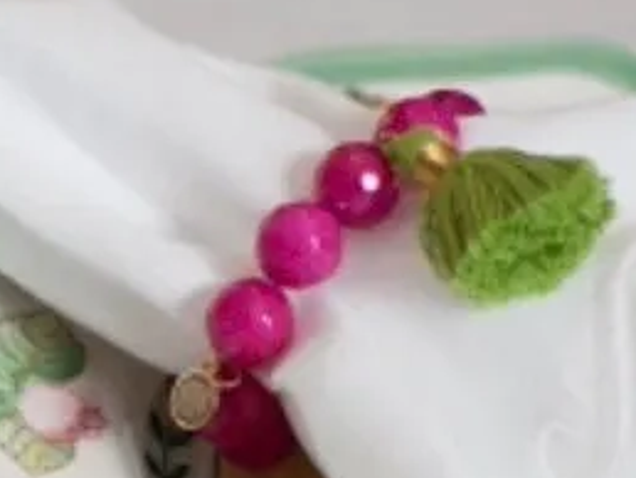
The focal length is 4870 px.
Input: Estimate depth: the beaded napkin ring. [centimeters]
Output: 76.6
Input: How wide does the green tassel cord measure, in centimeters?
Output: 2.4
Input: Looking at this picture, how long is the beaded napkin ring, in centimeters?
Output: 7.5
